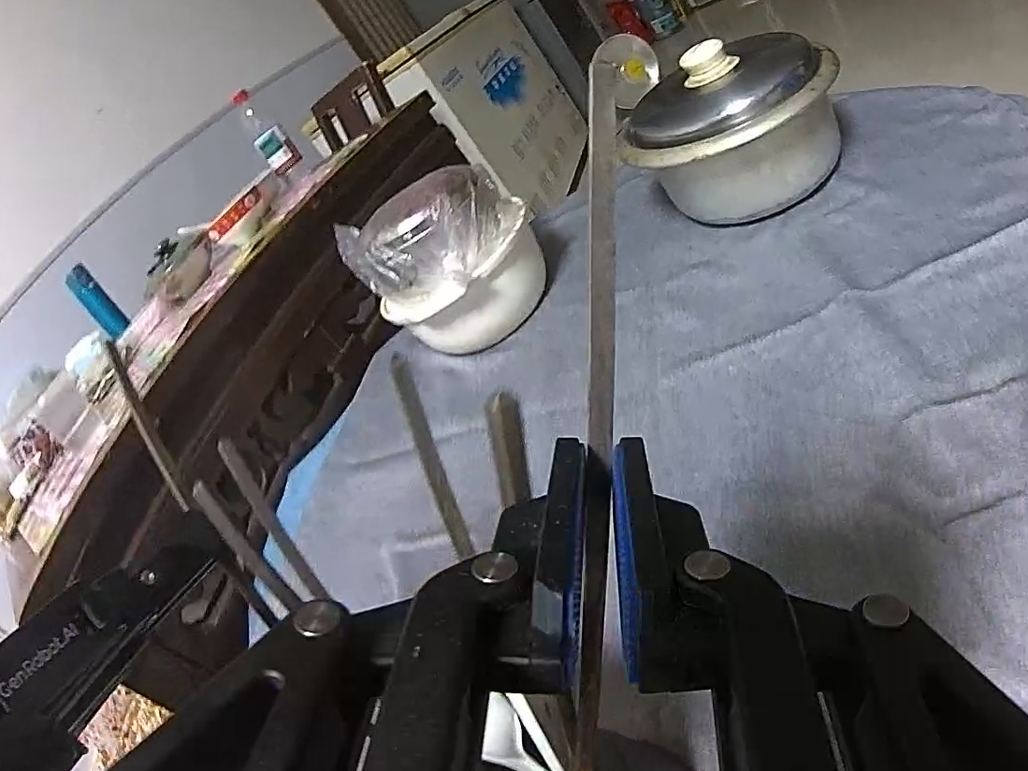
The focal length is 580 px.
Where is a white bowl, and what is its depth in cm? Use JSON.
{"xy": [499, 299], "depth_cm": 53.2}
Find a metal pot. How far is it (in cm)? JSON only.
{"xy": [739, 135], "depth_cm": 41.5}
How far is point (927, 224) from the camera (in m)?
0.372
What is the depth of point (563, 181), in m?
2.307
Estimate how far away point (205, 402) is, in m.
0.493
